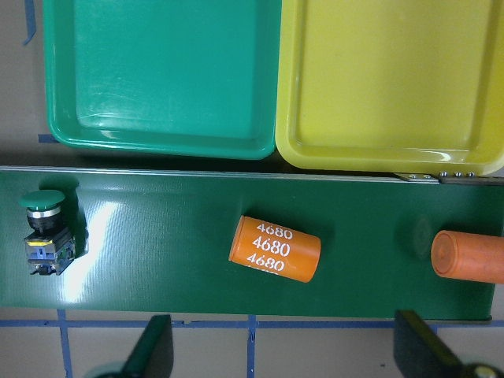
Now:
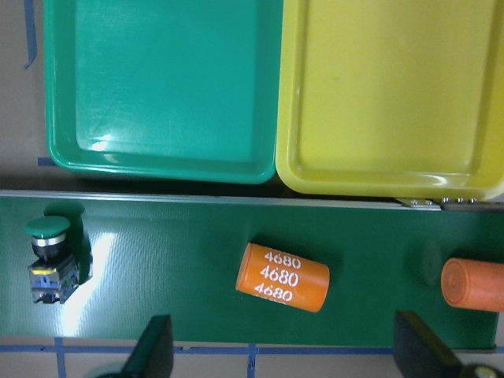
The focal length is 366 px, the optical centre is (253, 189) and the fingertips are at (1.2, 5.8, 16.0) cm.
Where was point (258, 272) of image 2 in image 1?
[251, 243]
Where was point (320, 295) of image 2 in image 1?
[312, 265]
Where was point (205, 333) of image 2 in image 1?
[201, 304]
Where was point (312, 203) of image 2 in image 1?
[305, 177]
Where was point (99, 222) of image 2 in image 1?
[94, 196]
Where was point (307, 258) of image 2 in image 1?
[299, 230]
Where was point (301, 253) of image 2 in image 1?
[293, 226]
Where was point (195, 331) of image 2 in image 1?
[191, 303]
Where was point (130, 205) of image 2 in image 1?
[123, 178]
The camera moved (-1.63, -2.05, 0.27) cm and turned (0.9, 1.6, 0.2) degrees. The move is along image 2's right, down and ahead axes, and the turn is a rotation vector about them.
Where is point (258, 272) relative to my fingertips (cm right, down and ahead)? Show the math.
Match in image 1: (251, 243)
Lens distortion: small
Without the rotation = (251, 243) rotated by (-0.9, -1.6, -0.2) degrees = (241, 249)
Parallax in y = 249 - 272 = -23 px
Pixels from centre = 249 - 189 = 60 px
Depth = (focal length × move down - pixels from centre × move ahead) / parallax = (366 × (-2.05) - 60 × 0.27) / (-23) = (-750.3 - 16.2) / (-23) = -766.5 / (-23) = 33.3 cm
Right of the camera = (x - centre x) × depth / focal length = (258 - 253) × 33.3 / 366 = 0.5 cm
Down from the camera = (y - centre y) × depth / focal length = (272 - 189) × 33.3 / 366 = 7.6 cm
From the fingertips = (right, down, depth) - fingertips = (0.5, 7.6, 33.3) - (1.2, 5.8, 16.0) = (-0.7, 1.8, 17.3) cm
Between the fingers? no
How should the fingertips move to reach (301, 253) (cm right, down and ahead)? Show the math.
Match in image 1: (293, 226)
Lens distortion: small
Without the rotation = (293, 226) rotated by (-0.9, -1.6, -0.2) degrees = (283, 232)
Parallax in y = 232 - 253 = -21 px
Pixels from centre = 232 - 189 = 43 px
Depth = (focal length × move down - pixels from centre × move ahead) / parallax = (366 × (-2.05) - 43 × 0.27) / (-21) = (-750.3 - 11.61) / (-21) = -761.91 / (-21) = 36.3 cm
Right of the camera = (x - centre x) × depth / focal length = (301 - 253) × 36.3 / 366 = 4.8 cm
Down from the camera = (y - centre y) × depth / focal length = (253 - 189) × 36.3 / 366 = 6.3 cm
From the fingertips = (right, down, depth) - fingertips = (4.8, 6.3, 36.3) - (1.2, 5.8, 16.0) = (3.6, 0.5, 20.3) cm
Between the fingers? no
